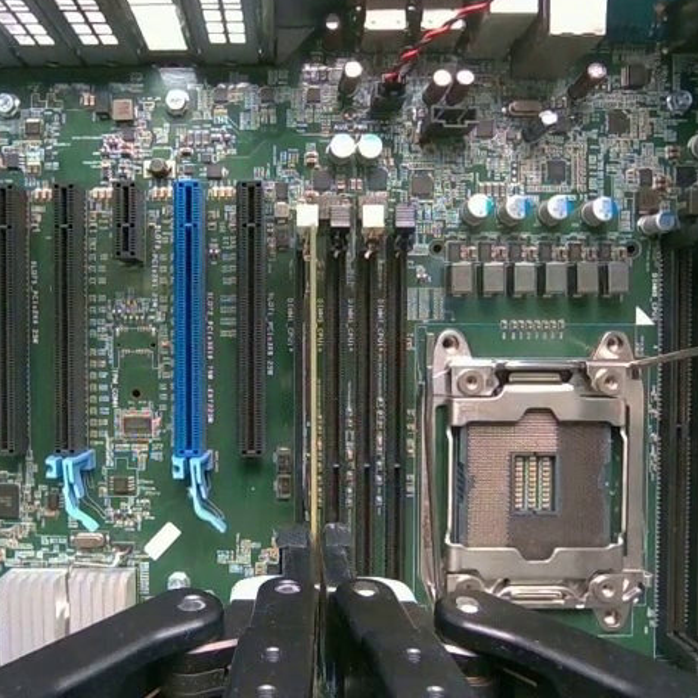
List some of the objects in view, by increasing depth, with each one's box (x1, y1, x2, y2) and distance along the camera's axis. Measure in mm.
- cylindrical capacitor: [567, 62, 608, 100], 185 mm
- cylindrical capacitor: [446, 68, 475, 106], 185 mm
- cylindrical capacitor: [422, 68, 453, 106], 185 mm
- cylindrical capacitor: [521, 111, 559, 143], 185 mm
- blue PCIe slot: [171, 180, 226, 533], 186 mm
- cylindrical capacitor: [580, 196, 617, 227], 189 mm
- cylindrical capacitor: [460, 193, 494, 227], 190 mm
- cylindrical capacitor: [637, 211, 679, 236], 191 mm
- black RAM slot: [112, 182, 146, 264], 191 mm
- black PCIe slot: [236, 182, 267, 457], 192 mm
- black PCIe slot: [53, 184, 89, 453], 196 mm

